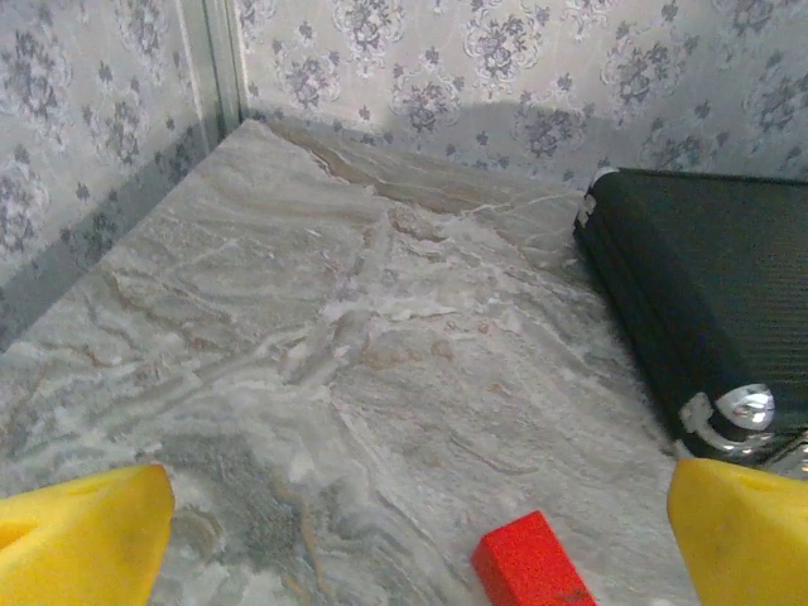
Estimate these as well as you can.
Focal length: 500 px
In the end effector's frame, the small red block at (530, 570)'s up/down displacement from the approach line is eleven centimetres down.
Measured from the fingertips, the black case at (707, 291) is twenty-four centimetres away.
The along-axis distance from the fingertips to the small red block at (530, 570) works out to six centimetres.
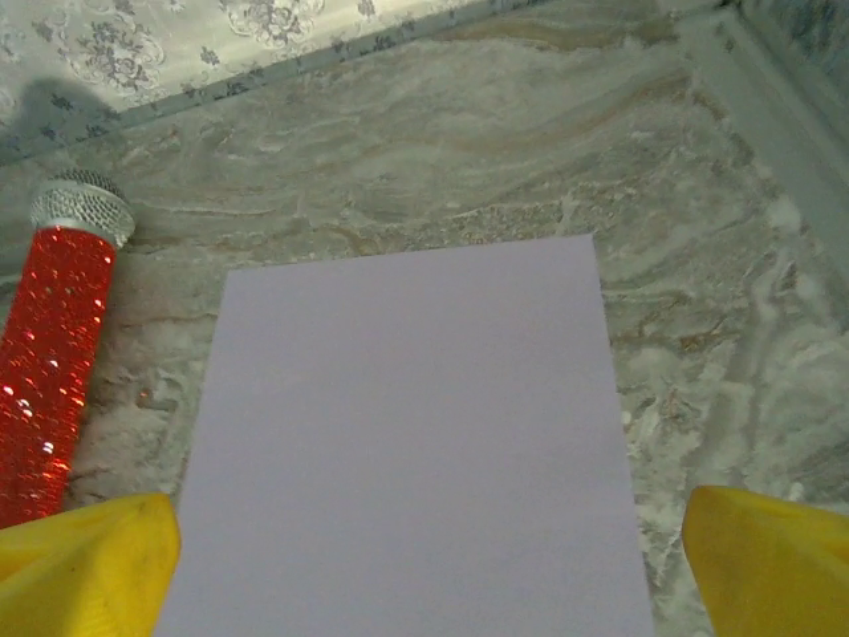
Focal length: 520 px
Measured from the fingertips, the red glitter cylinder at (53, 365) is twenty-three centimetres away.
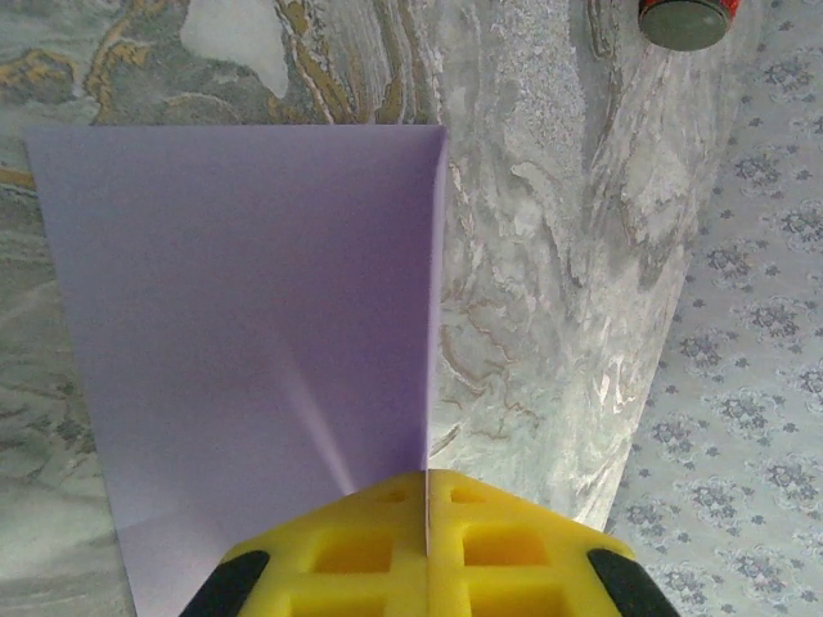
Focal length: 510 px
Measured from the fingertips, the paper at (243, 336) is five centimetres away.
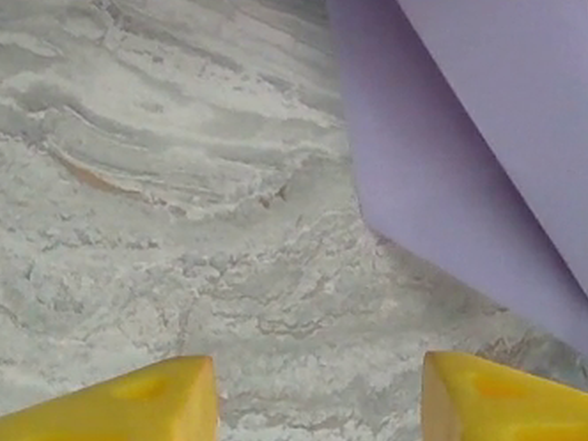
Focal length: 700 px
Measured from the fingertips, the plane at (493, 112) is fifteen centimetres away.
